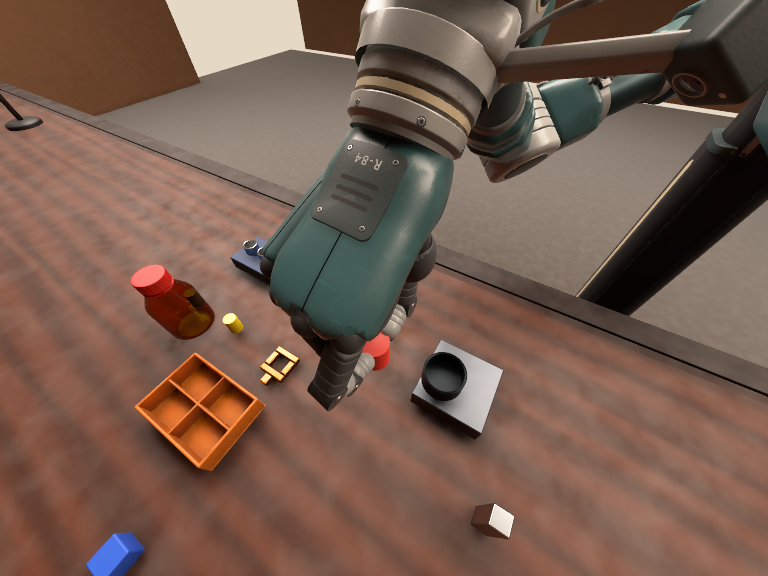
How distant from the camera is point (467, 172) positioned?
2254 millimetres

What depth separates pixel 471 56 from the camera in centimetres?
10.5

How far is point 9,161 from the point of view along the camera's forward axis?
84.5 centimetres

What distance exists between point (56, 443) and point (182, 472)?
0.180m

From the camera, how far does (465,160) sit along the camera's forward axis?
237.7cm

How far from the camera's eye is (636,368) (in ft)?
1.385

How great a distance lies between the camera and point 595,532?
306mm

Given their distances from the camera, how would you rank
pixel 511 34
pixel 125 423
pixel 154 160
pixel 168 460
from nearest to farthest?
pixel 511 34
pixel 168 460
pixel 125 423
pixel 154 160

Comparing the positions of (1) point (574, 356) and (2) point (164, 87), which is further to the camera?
(2) point (164, 87)

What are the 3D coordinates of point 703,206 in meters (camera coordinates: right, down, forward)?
(0.680, -0.174, 0.601)

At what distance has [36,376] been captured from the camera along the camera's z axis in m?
0.421

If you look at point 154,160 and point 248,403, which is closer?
point 248,403

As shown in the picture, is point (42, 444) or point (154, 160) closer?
point (42, 444)

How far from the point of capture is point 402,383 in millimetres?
410

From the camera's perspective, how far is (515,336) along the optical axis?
1.502ft

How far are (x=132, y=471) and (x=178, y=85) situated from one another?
4837 mm

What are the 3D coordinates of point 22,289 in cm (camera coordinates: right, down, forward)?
(-67.7, 0.3, 52.9)

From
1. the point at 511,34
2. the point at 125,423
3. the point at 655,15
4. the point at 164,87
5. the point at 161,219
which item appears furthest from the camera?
the point at 164,87

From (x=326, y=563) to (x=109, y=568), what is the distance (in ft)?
0.677

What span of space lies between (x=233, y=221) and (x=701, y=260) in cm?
237.1

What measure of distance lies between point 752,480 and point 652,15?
4.491m

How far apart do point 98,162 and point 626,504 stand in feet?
4.527

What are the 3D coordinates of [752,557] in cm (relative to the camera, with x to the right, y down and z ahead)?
(38.1, 27.9, 29.2)
